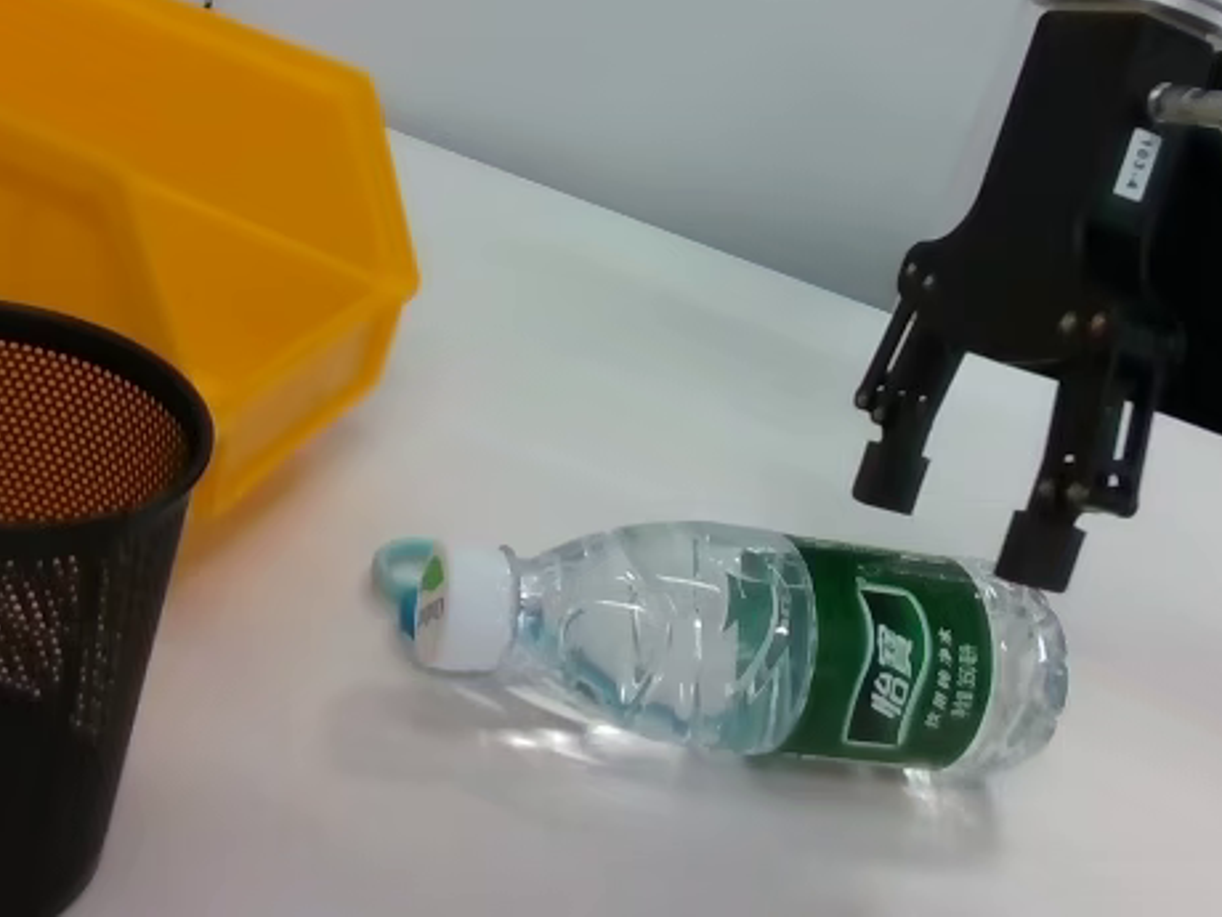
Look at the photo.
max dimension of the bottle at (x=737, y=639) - 178 millimeters
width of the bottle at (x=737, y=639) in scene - 59 millimeters
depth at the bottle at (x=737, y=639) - 416 millimeters
